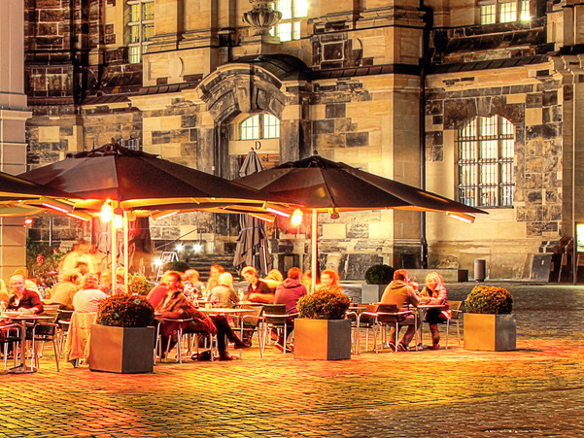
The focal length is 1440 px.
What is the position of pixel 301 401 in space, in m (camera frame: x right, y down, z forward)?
(0.09, 1.83, 14.44)

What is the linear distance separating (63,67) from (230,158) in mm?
7546

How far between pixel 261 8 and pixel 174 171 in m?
23.4

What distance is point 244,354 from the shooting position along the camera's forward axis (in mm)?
20625

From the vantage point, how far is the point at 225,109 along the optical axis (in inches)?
1720

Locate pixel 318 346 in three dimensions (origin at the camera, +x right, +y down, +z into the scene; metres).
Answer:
(0.35, 1.71, 19.43)

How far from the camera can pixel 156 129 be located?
4559 cm

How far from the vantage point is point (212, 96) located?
43.9 m

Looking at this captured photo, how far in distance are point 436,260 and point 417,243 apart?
2.87 feet

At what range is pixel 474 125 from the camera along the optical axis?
41971mm

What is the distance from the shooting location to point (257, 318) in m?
20.3

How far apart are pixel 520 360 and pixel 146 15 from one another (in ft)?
101

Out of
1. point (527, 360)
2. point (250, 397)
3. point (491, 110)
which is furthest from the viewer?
point (491, 110)

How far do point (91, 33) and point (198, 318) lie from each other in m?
30.2

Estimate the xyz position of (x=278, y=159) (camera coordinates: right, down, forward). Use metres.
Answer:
(-0.42, -1.75, 42.86)

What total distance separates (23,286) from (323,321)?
4324mm

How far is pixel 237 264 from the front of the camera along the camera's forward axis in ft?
130

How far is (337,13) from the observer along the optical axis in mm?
42409

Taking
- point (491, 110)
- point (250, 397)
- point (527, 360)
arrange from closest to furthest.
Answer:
point (250, 397) < point (527, 360) < point (491, 110)

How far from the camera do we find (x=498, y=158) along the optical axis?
4163cm

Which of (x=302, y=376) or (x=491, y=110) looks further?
(x=491, y=110)

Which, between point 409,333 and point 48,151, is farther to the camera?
point 48,151
